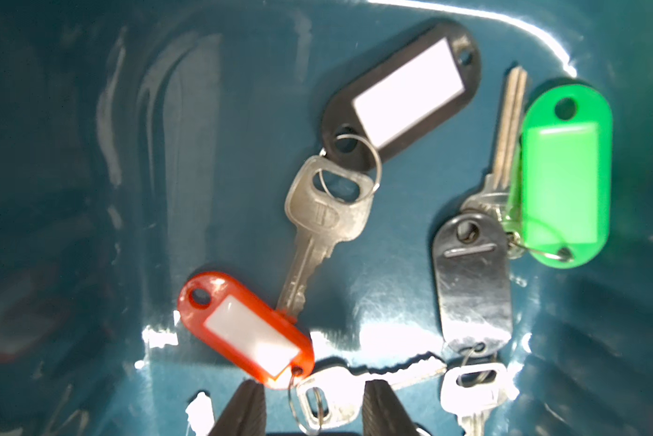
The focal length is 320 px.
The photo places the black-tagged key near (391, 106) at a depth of 8.5 cm.
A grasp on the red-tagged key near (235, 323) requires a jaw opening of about 2.1 cm.
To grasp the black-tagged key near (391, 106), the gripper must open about 2.2 cm.
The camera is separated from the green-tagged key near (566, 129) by 8.9 cm.
